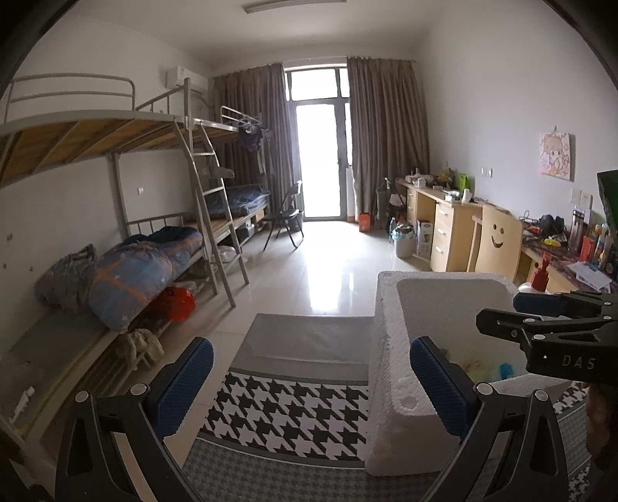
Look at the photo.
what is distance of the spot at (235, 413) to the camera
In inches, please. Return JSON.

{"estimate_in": 10.5}

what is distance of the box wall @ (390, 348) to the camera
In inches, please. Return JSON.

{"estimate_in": 6.2}

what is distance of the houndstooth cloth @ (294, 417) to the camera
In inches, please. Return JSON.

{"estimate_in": 10.4}

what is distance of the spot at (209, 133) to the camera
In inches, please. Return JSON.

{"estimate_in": 80.8}

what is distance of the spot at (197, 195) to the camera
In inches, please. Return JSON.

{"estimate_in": 60.9}

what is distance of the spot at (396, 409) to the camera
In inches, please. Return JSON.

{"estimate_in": 4.4}

